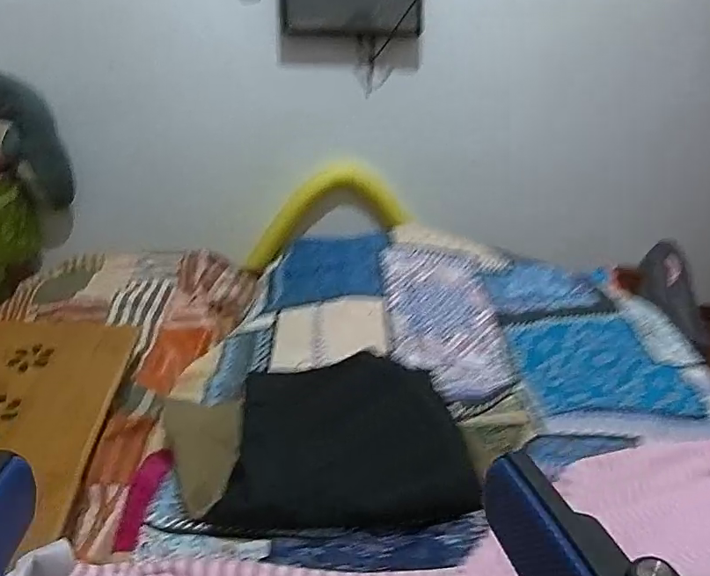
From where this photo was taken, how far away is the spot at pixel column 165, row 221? About 1.650 m.
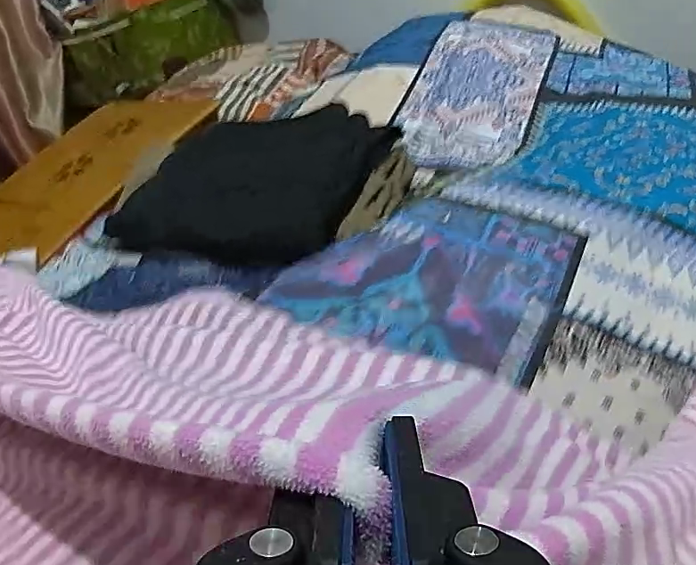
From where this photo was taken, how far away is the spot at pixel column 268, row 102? About 1.052 m.
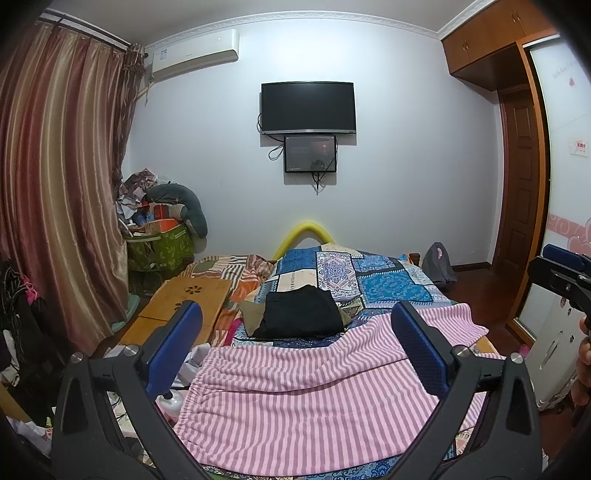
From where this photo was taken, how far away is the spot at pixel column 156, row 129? About 1.628 m.
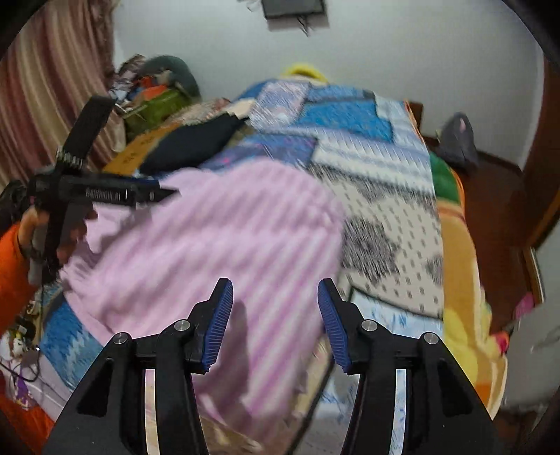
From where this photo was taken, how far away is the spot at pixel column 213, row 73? About 1.337 m.
